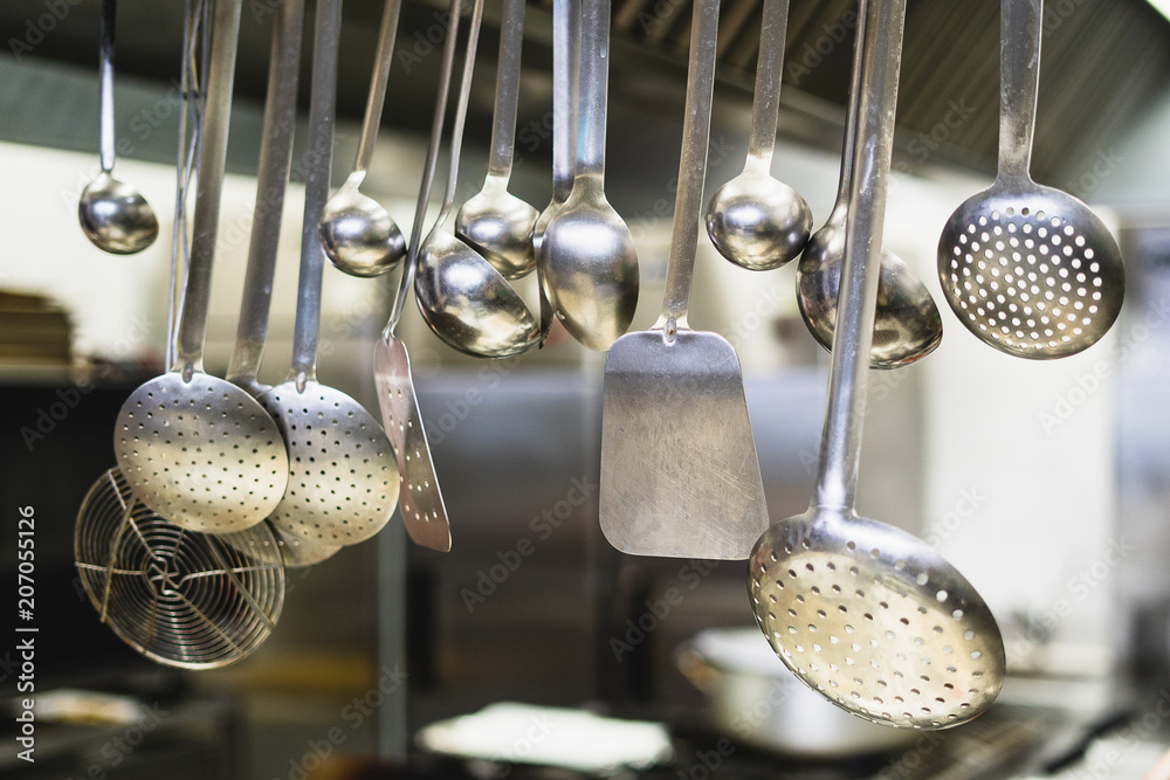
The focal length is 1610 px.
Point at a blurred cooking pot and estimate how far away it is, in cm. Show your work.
Pixel: (773, 701)
Endpoints: (678, 649), (893, 750)
Size in pixels = √((893 - 678)² + (750 - 649)²) = 238 px
Physical size ≈ 30.3 cm
Depth = focal length · physical size / size in pixels = 1610 · 30.3 / 238 = 205.0 cm
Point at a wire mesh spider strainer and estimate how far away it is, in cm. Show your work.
Pixel: (174, 581)
Endpoints: (78, 525), (266, 635)
Size in pixels = √((266 - 78)² + (635 - 525)²) = 218 px
Physical size ≈ 14.9 cm
Depth = focal length · physical size / size in pixels = 1610 · 14.9 / 218 = 110.0 cm
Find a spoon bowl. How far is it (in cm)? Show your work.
Pixel: (116, 216)
Endpoints: (87, 186), (148, 246)
Size in pixels = √((148 - 87)² + (246 - 186)²) = 86 px
Physical size ≈ 5.7 cm
Depth = focal length · physical size / size in pixels = 1610 · 5.7 / 86 = 106.7 cm
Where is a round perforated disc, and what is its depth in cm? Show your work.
Pixel: (876, 622)
Endpoints: (755, 550), (996, 695)
Size in pixels = √((996 - 755)² + (695 - 550)²) = 281 px
Physical size ≈ 13.4 cm
Depth = focal length · physical size / size in pixels = 1610 · 13.4 / 281 = 76.8 cm
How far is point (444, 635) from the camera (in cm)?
250.0
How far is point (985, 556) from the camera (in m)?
2.788
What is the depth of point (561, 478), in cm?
258.5
